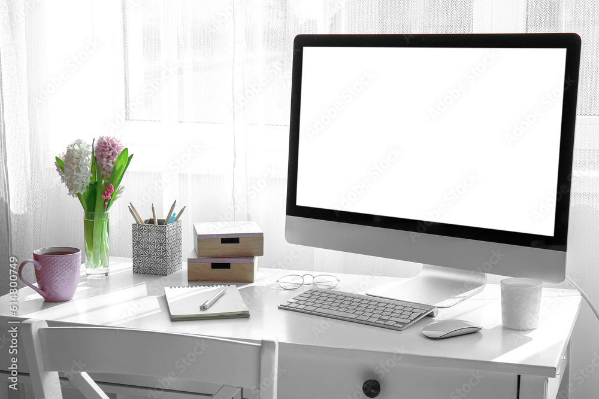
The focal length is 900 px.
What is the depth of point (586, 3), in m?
1.908
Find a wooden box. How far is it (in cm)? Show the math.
Pixel: (228, 239)
Endpoints: (194, 239), (263, 240)
Apparent size = √((263 - 194)² + (240 - 239)²) = 69 px
Actual size ≈ 14.8 cm
Distance = focal length × actual size / apparent size = 900 × 14.8 / 69 = 193.0 cm
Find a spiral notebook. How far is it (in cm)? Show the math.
Pixel: (199, 295)
Endpoints: (166, 301), (247, 306)
Apparent size = √((247 - 166)² + (306 - 301)²) = 81 px
Actual size ≈ 15.5 cm
Distance = focal length × actual size / apparent size = 900 × 15.5 / 81 = 172.2 cm
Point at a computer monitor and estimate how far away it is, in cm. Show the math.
Pixel: (436, 153)
Endpoints: (290, 136), (570, 172)
Apparent size = √((570 - 290)² + (172 - 136)²) = 282 px
Actual size ≈ 54.3 cm
Distance = focal length × actual size / apparent size = 900 × 54.3 / 282 = 173.3 cm
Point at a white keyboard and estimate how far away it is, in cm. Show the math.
Pixel: (359, 308)
Endpoints: (280, 304), (435, 315)
Apparent size = √((435 - 280)² + (315 - 304)²) = 155 px
Actual size ≈ 29.6 cm
Distance = focal length × actual size / apparent size = 900 × 29.6 / 155 = 171.9 cm
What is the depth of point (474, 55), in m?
1.689
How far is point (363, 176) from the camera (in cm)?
180.5
